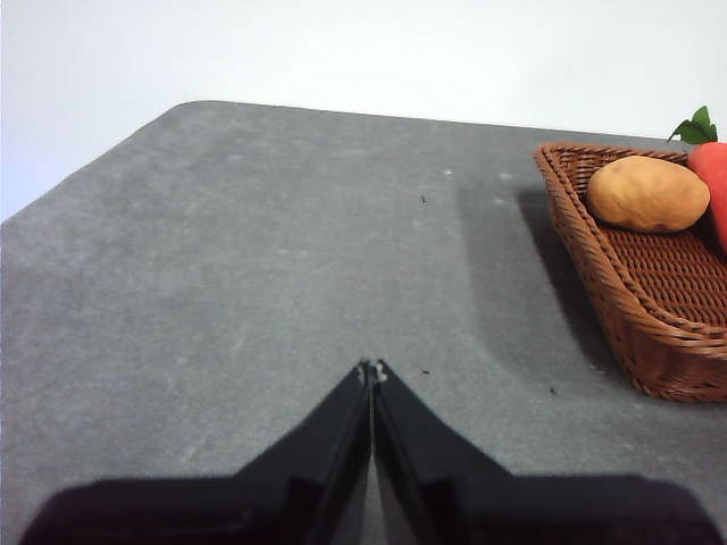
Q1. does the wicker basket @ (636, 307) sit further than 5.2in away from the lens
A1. yes

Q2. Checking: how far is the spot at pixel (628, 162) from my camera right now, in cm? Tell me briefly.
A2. In camera coordinates, the spot at pixel (628, 162) has a depth of 42.8cm.

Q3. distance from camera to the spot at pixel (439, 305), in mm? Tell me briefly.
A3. The estimated depth of the spot at pixel (439, 305) from the camera is 352mm.

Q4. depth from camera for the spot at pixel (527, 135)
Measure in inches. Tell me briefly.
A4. Along the camera's viewing axis, the spot at pixel (527, 135) is 26.9in out.

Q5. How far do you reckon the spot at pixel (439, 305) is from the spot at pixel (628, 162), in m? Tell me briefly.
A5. As the crow flies, the spot at pixel (439, 305) to the spot at pixel (628, 162) is 0.215m.

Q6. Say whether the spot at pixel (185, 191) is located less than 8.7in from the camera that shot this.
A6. no

